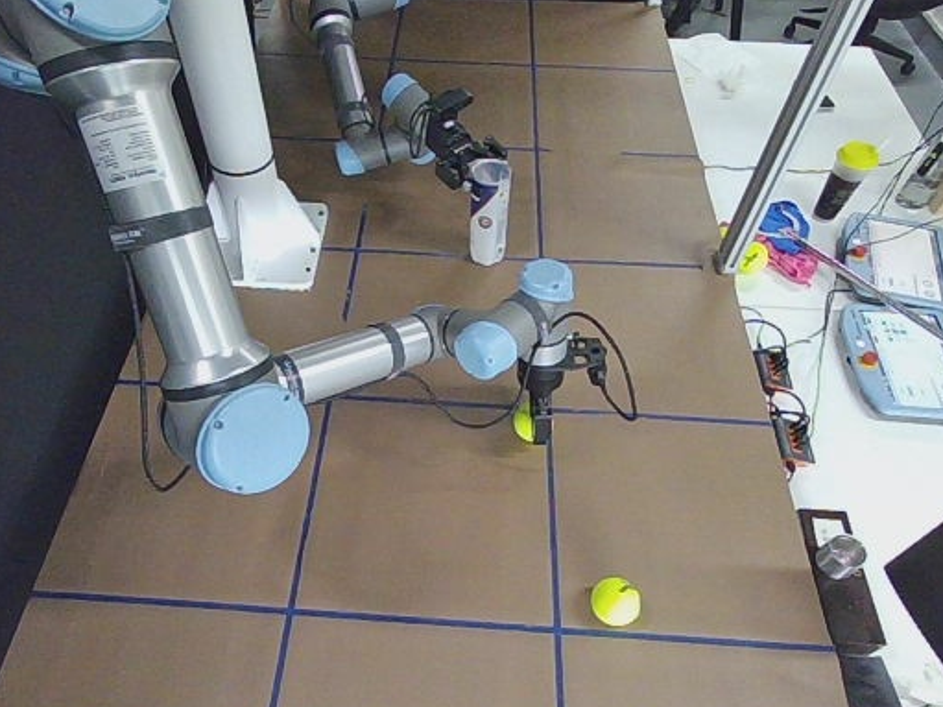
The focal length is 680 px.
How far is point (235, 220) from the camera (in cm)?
136.6
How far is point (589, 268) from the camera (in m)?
1.451
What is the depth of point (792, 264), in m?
1.572
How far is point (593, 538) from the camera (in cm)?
109.6
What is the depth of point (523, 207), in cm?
156.6
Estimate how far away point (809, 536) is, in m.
1.114
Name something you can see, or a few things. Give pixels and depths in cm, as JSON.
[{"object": "white tennis ball can", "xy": [489, 176], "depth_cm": 133.2}, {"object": "pink and blue toy pile", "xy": [790, 250], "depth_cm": 160.9}, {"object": "yellow ball among toys", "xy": [755, 259], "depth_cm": 154.4}, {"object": "orange black connector board", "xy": [790, 421], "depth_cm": 130.2}, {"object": "dark bottle yellow lid", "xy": [853, 157], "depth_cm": 156.1}, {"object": "aluminium frame post", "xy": [840, 39], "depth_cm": 103.3}]
